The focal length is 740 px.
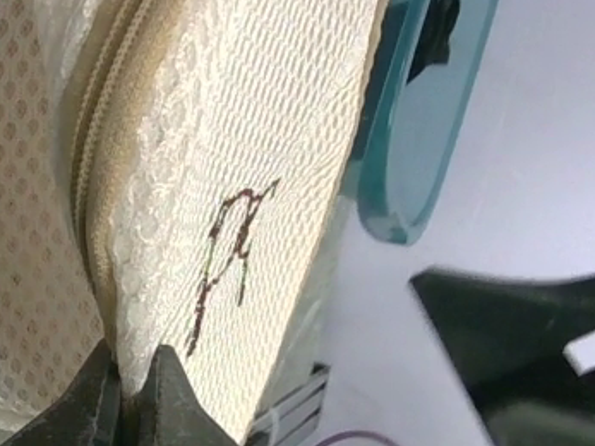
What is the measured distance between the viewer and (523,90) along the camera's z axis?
2.427 ft

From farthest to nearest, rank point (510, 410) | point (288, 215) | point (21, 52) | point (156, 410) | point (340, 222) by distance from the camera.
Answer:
point (340, 222) > point (510, 410) > point (288, 215) > point (21, 52) > point (156, 410)

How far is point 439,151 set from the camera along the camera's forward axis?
0.65m

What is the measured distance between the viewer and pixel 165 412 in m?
0.10

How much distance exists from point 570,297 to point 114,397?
28.1 centimetres

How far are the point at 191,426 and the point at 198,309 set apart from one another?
0.175ft

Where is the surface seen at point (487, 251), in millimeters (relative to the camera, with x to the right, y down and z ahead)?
(178, 28, 750)

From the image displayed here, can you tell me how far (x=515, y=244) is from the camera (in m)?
0.74

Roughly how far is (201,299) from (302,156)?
0.04m

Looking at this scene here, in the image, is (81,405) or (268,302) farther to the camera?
(268,302)

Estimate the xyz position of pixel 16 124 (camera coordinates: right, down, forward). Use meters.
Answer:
(-0.049, -0.017, 0.123)

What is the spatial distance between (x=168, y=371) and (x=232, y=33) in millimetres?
57

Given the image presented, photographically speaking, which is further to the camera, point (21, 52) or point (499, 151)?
point (499, 151)

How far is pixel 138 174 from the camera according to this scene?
11.3 centimetres

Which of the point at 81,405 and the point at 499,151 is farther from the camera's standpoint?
the point at 499,151

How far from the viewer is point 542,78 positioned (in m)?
0.73

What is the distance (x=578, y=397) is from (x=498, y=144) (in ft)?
1.44

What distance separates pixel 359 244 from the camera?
789mm

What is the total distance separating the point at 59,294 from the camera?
12.9cm

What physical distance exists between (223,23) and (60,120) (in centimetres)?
3.1

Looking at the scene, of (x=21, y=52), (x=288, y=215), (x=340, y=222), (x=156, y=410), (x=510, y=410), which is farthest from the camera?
(x=340, y=222)

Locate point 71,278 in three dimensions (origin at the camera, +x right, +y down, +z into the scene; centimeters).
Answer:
(-4.0, 1.0, 12.7)

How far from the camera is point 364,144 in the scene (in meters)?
0.44
